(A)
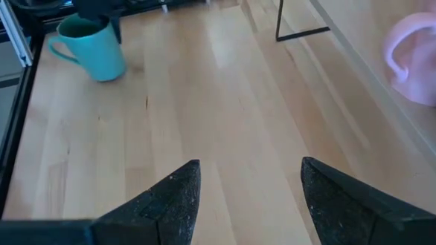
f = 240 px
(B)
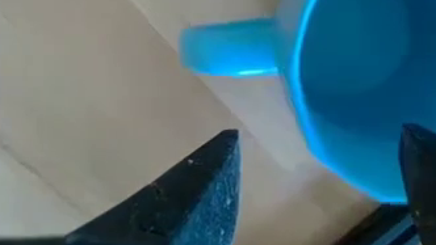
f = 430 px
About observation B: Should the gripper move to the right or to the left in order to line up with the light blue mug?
right

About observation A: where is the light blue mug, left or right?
left

